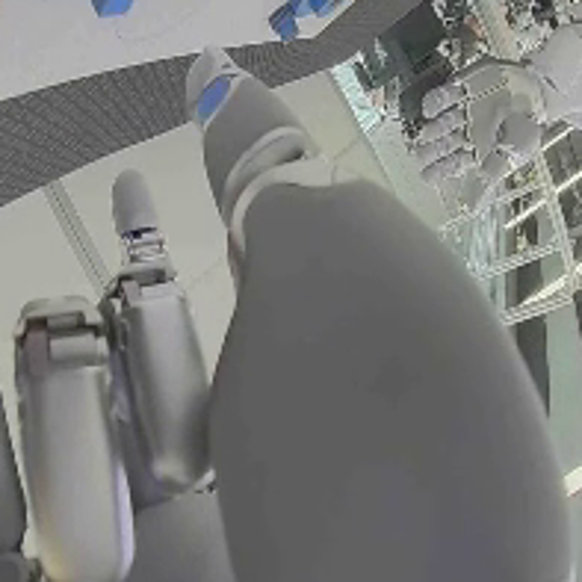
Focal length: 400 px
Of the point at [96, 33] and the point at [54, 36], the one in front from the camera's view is the point at [54, 36].
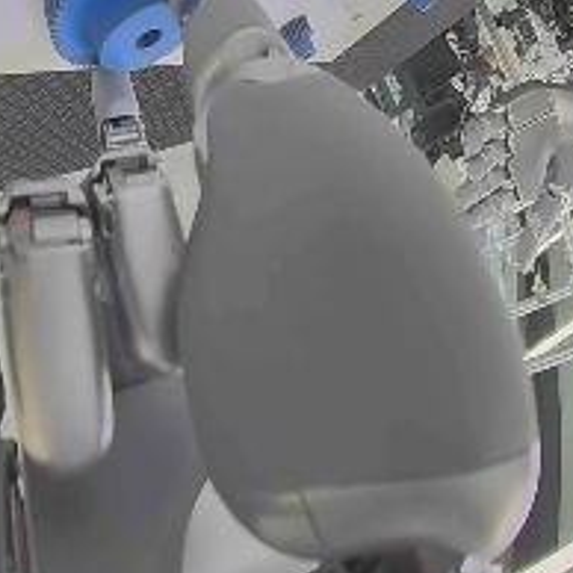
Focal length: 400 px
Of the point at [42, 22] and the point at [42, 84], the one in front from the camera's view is the point at [42, 22].
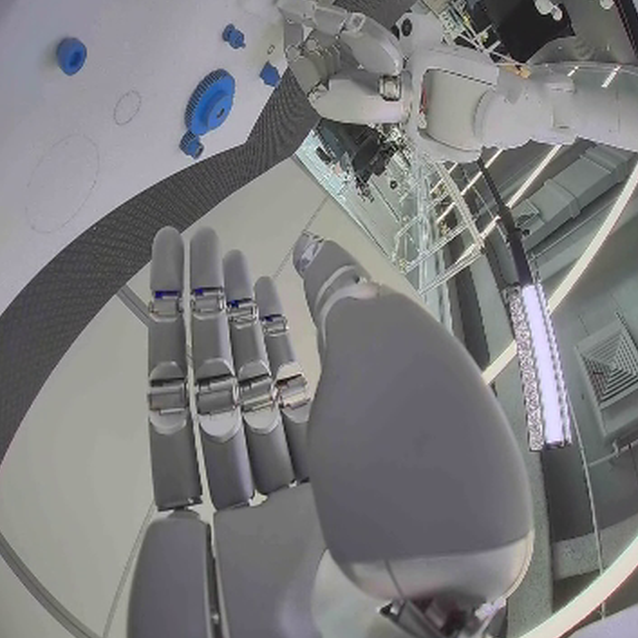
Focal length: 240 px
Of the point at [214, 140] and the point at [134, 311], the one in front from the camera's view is the point at [214, 140].
